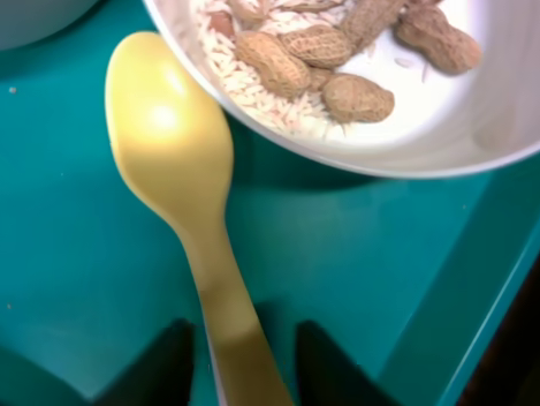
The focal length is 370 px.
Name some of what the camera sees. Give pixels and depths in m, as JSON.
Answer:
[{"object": "flat teal serving tray", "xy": [15, 226], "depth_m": 0.111}, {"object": "pale yellow plastic spoon", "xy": [180, 157], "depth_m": 0.104}]

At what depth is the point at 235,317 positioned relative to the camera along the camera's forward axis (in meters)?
0.10

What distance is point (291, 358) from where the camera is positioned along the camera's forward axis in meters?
0.12

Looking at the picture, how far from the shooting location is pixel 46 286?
111mm

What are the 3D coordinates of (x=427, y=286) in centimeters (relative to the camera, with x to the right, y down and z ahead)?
(5.2, 2.8, 12.8)

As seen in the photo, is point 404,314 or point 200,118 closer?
point 200,118

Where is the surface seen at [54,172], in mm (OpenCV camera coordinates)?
(-68, -10, 113)

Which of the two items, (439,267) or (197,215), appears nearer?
(197,215)

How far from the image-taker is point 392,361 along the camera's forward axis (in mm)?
125

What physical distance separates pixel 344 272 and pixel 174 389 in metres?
0.07

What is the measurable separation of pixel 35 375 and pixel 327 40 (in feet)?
0.44

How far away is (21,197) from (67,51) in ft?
0.16

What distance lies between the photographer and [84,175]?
0.11 m

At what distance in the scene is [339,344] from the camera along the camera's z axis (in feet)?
0.40

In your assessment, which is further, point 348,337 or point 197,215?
point 348,337

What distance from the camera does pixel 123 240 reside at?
11.5 centimetres

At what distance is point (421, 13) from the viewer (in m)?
0.12

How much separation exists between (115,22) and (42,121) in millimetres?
40
